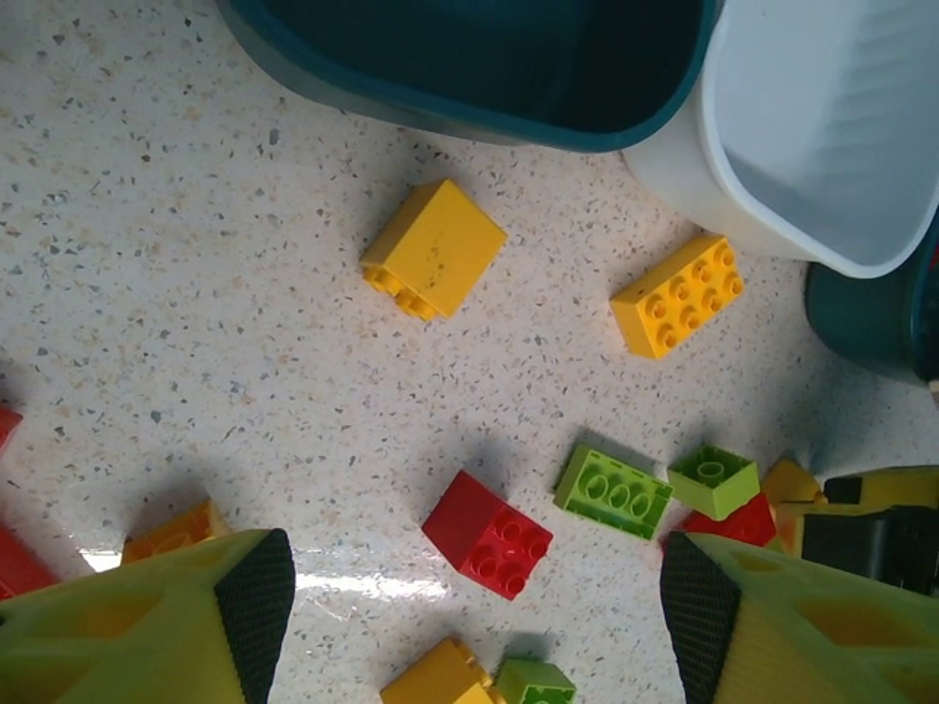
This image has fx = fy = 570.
- Approach-axis distance from fingertips to the light green lego at pixel (525, 681), please. [inches] Answer in a sentence.
- It's 3.8 inches.
- tool tip to the red lego at pixel (493, 546), distance please
[inches] Answer in a sentence.
- I estimate 5.3 inches.
- I want to point straight at the small yellow lego at pixel (437, 242). In my camera view, up or down? Answer in a sentence.
- Move up in the image.
- Which way is the light green lego at pixel (525, 681), left or right of the gripper jaws? Tell me briefly.
- Right, that's it.
